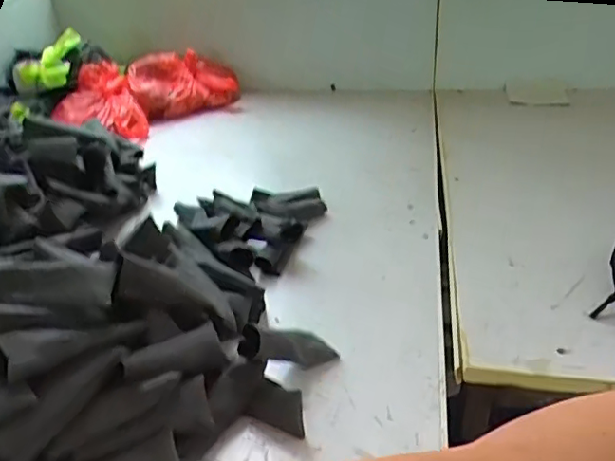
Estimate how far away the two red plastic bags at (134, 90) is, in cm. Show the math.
Opposite edges: (52, 113), (240, 88)
Physical size ~ 36.7 cm
Apparent size = sqrt((240 - 52)**2 + (113 - 88)**2) = 190 px
Focal length ~ 580 px
Depth = focal length * physical size / apparent size = 580 * 36.7 / 190 = 112.0 cm
